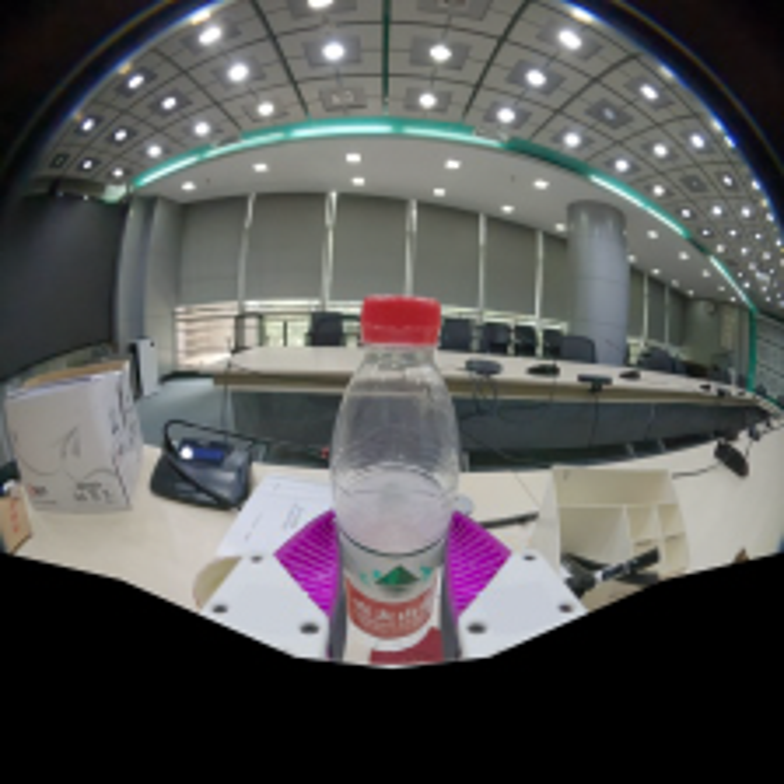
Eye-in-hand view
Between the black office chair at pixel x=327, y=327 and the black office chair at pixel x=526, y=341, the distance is 3429 millimeters.
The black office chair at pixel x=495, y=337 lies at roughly 4888 millimeters from the camera.
